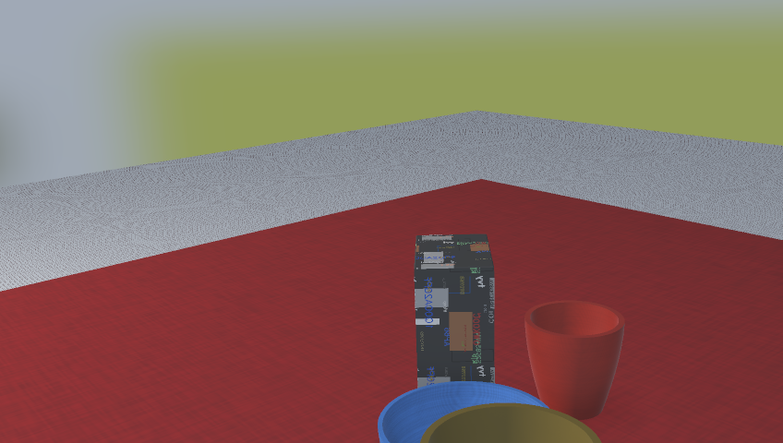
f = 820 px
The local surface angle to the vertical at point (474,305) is 0 deg.
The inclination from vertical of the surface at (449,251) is 90 deg.
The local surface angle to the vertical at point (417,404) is 11 deg.
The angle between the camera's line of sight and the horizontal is 15 deg.
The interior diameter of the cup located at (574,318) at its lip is 0.070 meters.
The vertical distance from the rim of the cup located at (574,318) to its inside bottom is 0.074 meters.
